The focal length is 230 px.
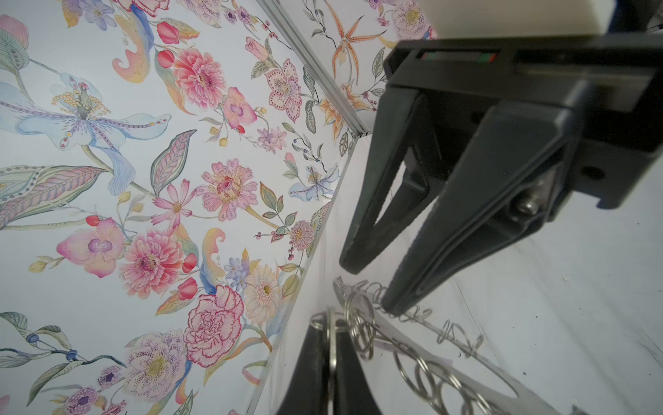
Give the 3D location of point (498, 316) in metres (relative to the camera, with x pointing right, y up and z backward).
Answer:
(0.252, -0.158, -0.343)

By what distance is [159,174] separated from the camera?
0.50 m

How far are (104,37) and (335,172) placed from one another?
0.65 m

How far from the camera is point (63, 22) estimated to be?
0.41m

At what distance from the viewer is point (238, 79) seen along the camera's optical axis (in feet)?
2.08

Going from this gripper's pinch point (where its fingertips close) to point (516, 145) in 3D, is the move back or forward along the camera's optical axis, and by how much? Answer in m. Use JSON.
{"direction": "back", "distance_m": 0.024}

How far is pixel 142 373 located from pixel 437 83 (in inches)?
25.30

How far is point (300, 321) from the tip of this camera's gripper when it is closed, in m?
0.55

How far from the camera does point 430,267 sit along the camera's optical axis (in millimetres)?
90

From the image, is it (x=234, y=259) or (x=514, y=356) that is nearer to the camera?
(x=514, y=356)

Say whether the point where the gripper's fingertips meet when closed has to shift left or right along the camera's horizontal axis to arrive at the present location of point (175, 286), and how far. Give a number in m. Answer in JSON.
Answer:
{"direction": "left", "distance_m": 0.326}

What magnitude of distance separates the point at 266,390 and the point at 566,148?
0.67 meters

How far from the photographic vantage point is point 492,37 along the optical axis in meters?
0.09

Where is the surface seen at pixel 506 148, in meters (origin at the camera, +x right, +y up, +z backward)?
(0.055, 0.015, -0.072)

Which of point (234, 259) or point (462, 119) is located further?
point (234, 259)

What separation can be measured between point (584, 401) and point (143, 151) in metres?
0.76

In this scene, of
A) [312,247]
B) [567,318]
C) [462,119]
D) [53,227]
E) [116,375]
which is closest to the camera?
[462,119]

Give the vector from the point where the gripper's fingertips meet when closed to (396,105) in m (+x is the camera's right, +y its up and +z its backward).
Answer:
(0.031, 0.091, -0.009)

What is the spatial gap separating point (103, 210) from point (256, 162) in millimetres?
334

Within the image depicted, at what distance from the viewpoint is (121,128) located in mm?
457

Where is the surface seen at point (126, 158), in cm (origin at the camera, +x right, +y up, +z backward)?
(-39.9, 7.9, -46.0)

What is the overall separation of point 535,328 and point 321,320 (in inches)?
14.80

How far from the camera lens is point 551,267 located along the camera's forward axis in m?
0.33

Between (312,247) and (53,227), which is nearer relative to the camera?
(53,227)

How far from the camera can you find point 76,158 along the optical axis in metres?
0.41

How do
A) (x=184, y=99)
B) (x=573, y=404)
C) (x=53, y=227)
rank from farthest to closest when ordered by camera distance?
(x=184, y=99), (x=53, y=227), (x=573, y=404)

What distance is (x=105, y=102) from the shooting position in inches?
17.47
